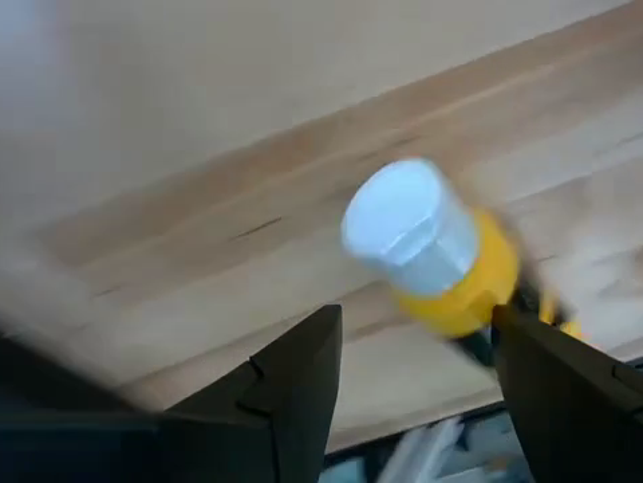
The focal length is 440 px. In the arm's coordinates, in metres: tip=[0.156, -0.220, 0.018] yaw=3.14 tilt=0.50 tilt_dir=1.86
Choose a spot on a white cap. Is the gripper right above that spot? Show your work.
White cap: at (432, 255)
Going straight down, the gripper lands at: (420, 315)
Error right in the image ≈ 0.003 m
Error up in the image ≈ 0.018 m
Image right, in the arm's axes = (cos(yaw), sin(yaw)) = (cos(3.14), sin(3.14)) = (-1.000, 0.002)
Image up, in the arm's axes = (-sin(yaw), cos(yaw)) = (-0.002, -1.000)
Move = error right × image right + error up × image up = 0.003 × (-1.000, 0.002) + 0.018 × (-0.002, -1.000) = (-0.003, -0.018) m
Goal = tip + move = (0.156, -0.220) + (-0.003, -0.018) = (0.153, -0.238) m
Distance to move = √((-0.003)² + (-0.018)²) = 0.018 m
Lined up (within 0.02 m)? 0.018 < 0.02, so yes
